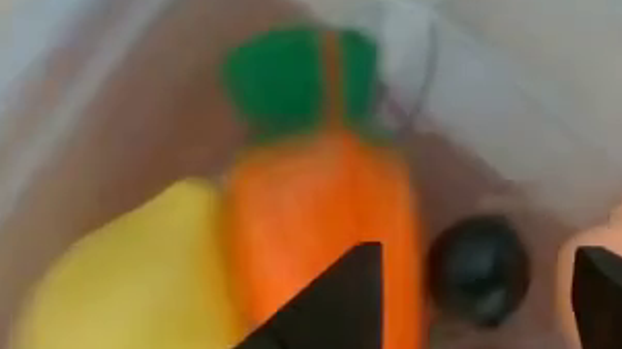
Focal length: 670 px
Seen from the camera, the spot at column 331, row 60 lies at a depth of 130 mm.
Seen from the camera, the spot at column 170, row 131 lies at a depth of 166 mm.
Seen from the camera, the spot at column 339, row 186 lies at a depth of 121 mm.
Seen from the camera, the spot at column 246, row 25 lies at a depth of 162 mm.
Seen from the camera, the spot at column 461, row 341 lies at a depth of 152 mm.
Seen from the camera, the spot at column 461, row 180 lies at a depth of 156 mm.
